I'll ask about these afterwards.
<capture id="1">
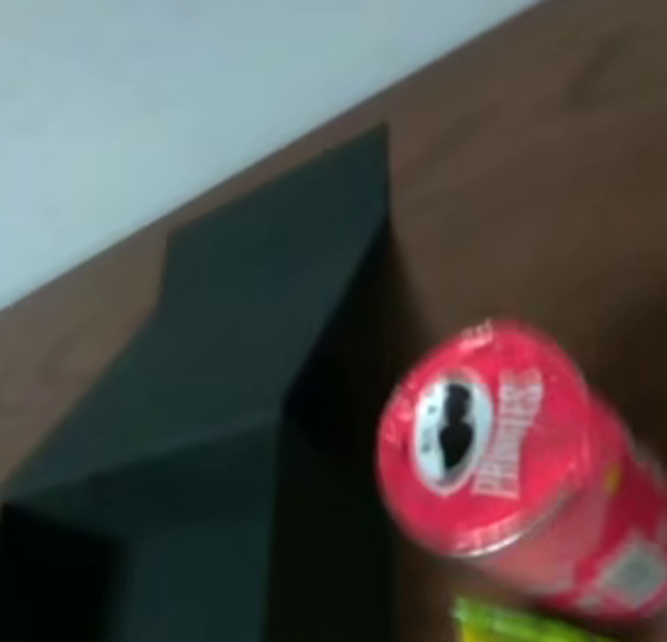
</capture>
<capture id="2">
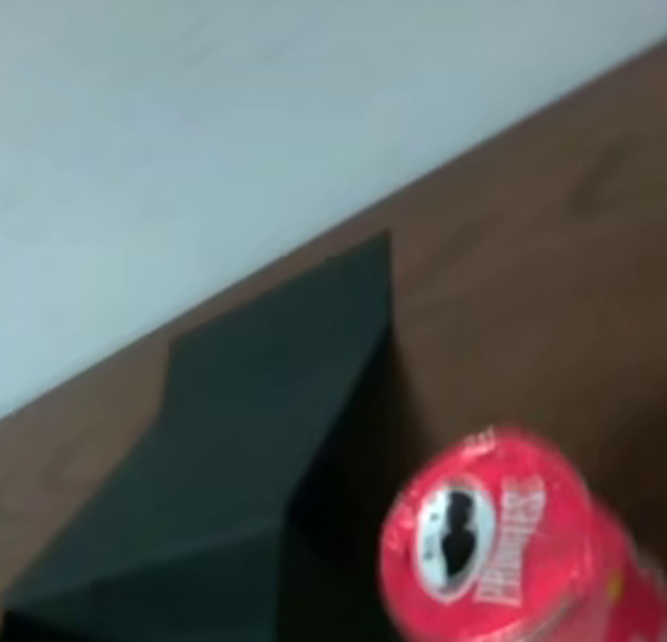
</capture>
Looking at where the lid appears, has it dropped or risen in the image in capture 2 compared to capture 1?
dropped
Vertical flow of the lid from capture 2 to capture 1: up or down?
up
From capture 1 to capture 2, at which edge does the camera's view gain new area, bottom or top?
top
